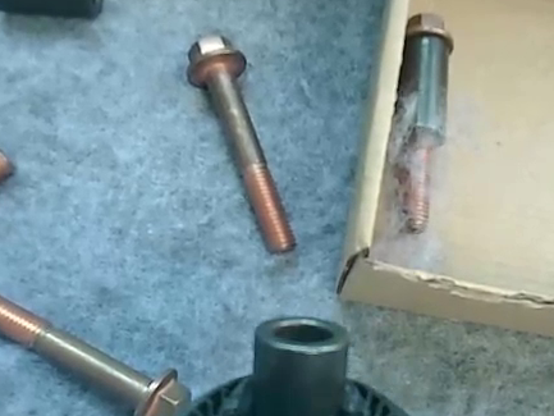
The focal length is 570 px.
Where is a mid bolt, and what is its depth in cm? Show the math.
Position in the image: (241, 138)
Edges: (207, 36), (265, 245)
Apparent span = √((265 - 207)² + (245 - 36)²) = 217 px
Real span ≈ 7.1 cm
Distance = focal length · real span / apparent span = 570 · 7.1 / 217 = 18.6 cm
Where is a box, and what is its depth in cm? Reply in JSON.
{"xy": [516, 305], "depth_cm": 14.8}
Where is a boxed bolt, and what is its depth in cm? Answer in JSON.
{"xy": [424, 94], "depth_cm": 18.8}
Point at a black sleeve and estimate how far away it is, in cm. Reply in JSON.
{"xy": [300, 356], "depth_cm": 10.9}
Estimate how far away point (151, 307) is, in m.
0.183
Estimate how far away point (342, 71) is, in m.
0.210
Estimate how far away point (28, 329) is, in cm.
17.2
